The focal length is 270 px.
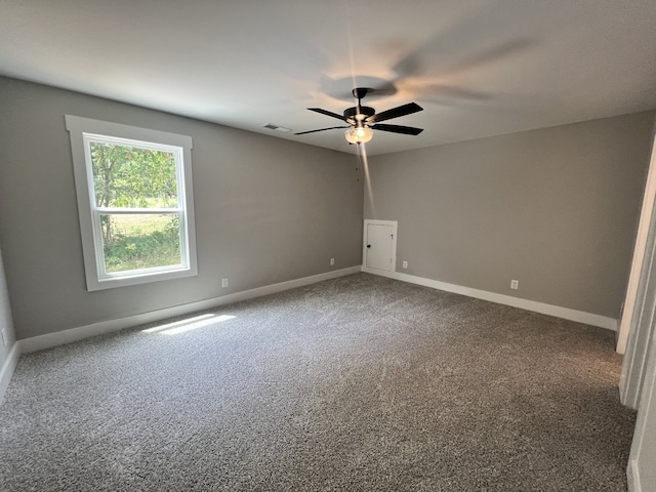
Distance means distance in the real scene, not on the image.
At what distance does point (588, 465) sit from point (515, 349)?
130 centimetres

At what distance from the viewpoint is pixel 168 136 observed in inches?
125

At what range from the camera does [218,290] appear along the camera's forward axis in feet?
12.4

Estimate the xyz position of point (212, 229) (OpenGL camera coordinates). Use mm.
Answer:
(-1541, 226, -3635)

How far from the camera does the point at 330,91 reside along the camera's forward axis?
8.34ft

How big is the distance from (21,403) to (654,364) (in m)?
3.77

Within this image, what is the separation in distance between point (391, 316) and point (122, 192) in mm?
3422

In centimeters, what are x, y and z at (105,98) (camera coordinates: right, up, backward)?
(-225, 149, -275)

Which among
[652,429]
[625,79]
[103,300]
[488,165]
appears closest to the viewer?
[652,429]

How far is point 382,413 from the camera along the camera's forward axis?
1.82 metres

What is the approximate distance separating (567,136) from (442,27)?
2.81 m

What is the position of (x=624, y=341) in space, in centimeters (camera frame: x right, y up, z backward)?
(285, -92, -261)

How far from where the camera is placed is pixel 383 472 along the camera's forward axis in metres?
1.41

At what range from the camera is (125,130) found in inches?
113

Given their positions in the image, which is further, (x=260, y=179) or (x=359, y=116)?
(x=260, y=179)

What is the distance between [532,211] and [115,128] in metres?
5.04

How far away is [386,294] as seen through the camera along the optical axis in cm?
432

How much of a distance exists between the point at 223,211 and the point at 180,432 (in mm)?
2659

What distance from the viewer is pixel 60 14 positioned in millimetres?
1521

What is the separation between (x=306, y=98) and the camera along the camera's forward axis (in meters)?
2.69

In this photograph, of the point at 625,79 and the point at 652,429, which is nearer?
the point at 652,429

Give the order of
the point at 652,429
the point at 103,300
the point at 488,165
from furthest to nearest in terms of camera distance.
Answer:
the point at 488,165
the point at 103,300
the point at 652,429
